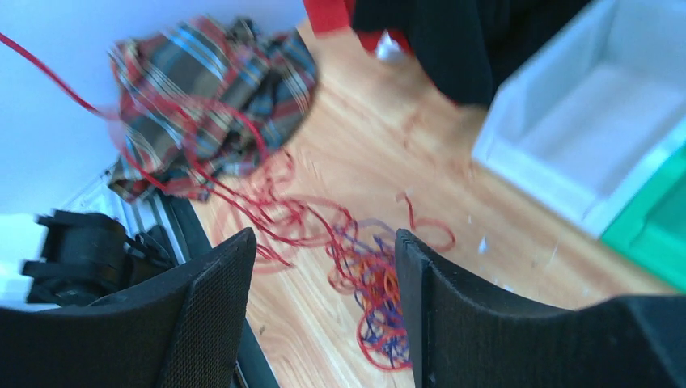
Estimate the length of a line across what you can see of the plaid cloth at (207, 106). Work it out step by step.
True size ≈ 28.3 cm
Edges: (125, 132), (315, 74)
Size in pixels = sqrt((315 - 125)^2 + (132 - 74)^2) = 199 px
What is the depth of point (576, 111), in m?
0.33
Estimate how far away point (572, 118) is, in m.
0.33
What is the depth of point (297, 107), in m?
0.47
